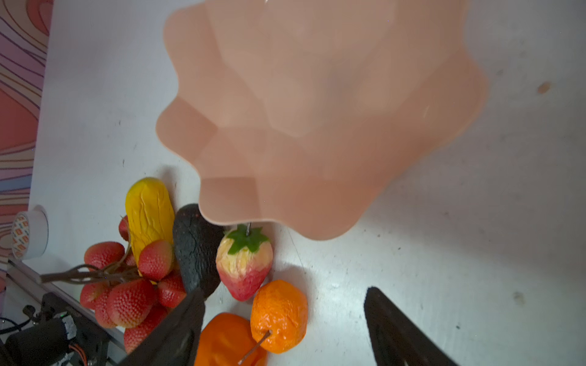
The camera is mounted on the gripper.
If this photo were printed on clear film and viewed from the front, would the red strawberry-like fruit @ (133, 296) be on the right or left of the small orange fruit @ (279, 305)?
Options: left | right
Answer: left
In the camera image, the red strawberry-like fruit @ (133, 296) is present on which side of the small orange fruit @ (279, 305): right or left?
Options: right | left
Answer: left
